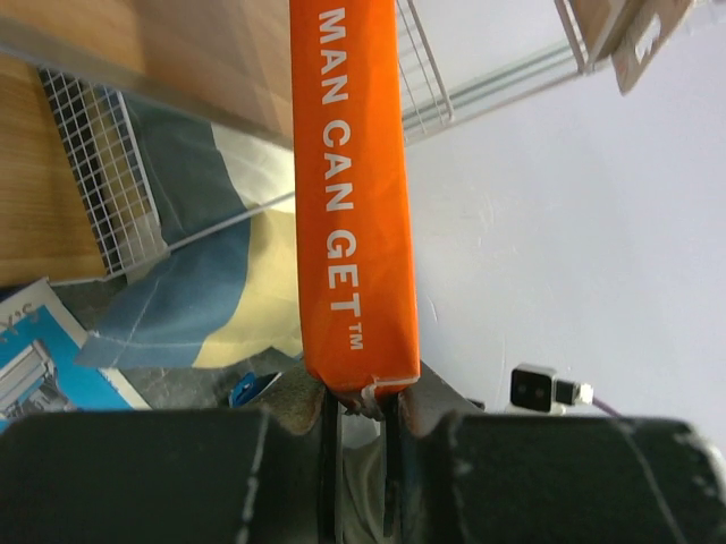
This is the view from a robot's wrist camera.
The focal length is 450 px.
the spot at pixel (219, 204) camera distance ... 34 centimeters.
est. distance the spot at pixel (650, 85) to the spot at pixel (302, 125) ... 87 centimeters.
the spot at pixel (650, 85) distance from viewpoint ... 75 centimeters.
